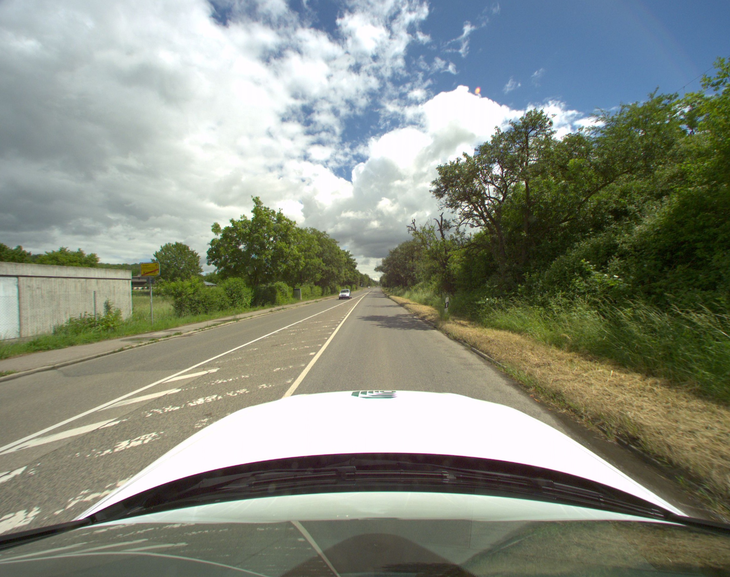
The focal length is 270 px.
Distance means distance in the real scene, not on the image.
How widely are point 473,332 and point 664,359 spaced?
13.3ft

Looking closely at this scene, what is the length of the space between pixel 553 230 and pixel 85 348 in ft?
60.9

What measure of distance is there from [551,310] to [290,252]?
24.2m

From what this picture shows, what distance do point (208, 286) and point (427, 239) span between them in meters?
16.6

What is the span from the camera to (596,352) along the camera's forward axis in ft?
18.2

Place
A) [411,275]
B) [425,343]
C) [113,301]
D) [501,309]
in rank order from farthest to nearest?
1. [411,275]
2. [113,301]
3. [501,309]
4. [425,343]

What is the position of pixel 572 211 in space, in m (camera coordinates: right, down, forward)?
(8.28, -3.03, 11.16)

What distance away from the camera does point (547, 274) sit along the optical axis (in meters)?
10.1

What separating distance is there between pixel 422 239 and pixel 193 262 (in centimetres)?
6844

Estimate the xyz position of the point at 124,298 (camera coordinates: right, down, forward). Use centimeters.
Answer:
(-1452, 70, 1617)

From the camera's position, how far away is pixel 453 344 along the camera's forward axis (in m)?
7.21

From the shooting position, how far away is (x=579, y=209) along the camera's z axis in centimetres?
1093

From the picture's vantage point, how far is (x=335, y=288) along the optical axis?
7133 cm

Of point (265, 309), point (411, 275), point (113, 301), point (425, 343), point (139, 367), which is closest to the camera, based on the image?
point (139, 367)

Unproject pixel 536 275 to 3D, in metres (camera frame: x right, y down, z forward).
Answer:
(6.83, -0.46, 11.19)

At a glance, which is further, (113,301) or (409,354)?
(113,301)

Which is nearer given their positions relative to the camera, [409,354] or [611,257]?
[409,354]

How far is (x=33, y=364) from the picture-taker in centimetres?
674

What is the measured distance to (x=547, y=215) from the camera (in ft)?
40.1

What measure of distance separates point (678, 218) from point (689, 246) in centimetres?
69

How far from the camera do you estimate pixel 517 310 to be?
8.58m

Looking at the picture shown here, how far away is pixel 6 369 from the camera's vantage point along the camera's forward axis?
624 centimetres

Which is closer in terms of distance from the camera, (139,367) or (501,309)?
(139,367)
